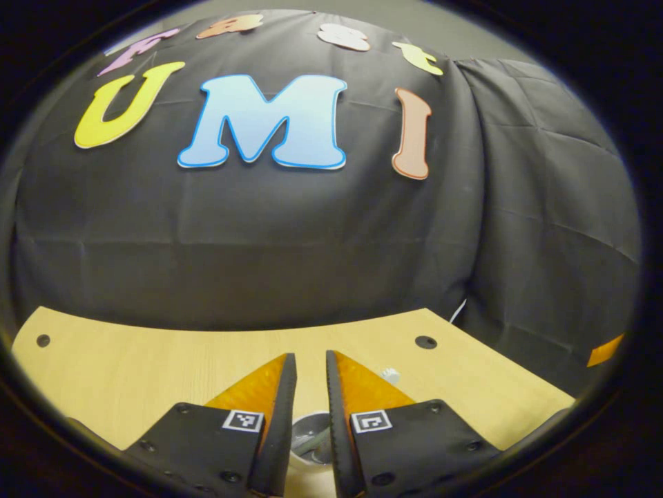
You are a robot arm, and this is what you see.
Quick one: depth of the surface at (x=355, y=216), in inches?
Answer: Roughly 21.9 inches
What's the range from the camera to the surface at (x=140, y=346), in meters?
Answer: Roughly 0.267 meters
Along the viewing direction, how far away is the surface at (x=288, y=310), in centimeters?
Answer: Roughly 54.3 centimeters
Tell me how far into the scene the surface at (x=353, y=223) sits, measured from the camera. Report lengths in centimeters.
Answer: Roughly 55.9 centimeters
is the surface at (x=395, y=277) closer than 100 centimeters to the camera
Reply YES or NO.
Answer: YES
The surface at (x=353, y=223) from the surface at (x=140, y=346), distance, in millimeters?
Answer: Roughly 603 millimeters
